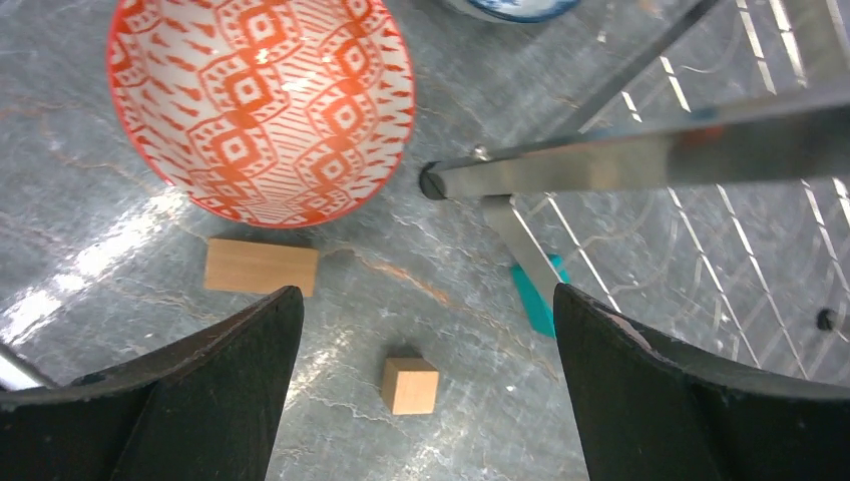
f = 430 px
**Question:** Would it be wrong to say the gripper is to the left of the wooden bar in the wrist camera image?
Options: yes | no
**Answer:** yes

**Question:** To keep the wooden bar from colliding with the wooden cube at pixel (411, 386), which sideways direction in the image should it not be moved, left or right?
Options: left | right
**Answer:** right

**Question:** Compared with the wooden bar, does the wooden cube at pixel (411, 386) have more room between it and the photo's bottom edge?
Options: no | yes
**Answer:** no

